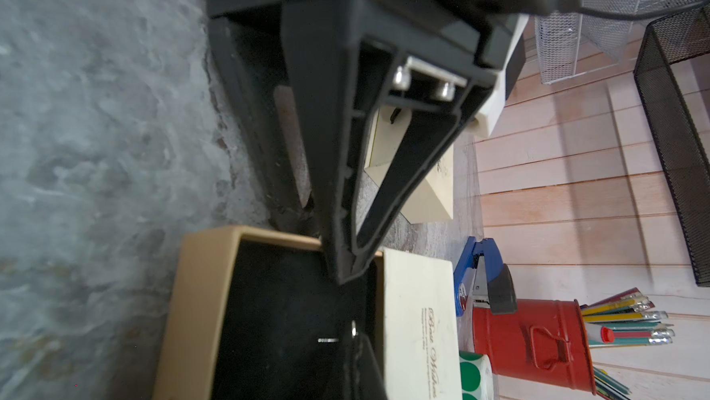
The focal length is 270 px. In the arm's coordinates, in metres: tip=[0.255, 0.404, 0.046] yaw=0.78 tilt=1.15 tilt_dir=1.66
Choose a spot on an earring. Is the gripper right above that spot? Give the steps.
Earring: at (352, 328)
Where the gripper would land: (292, 343)
Gap right in the picture ≈ 0.002 m
Gap up in the picture ≈ 0.006 m
Picture right, in the arm's axes = (cos(yaw), sin(yaw)) = (cos(0.78), sin(0.78)) = (0.711, 0.703)
Picture up, in the arm's axes = (-sin(yaw), cos(yaw)) = (-0.703, 0.711)
Move = gap right × picture right + gap up × picture up = 0.002 × (0.711, 0.703) + 0.006 × (-0.703, 0.711) = (-0.003, 0.006) m
New position = tip + move = (0.255, 0.404) + (-0.003, 0.006) = (0.252, 0.410) m
Distance to move = √((-0.003)² + 0.006²) = 0.007 m
Lined up (within 0.02 m)? 0.007 < 0.02, so yes
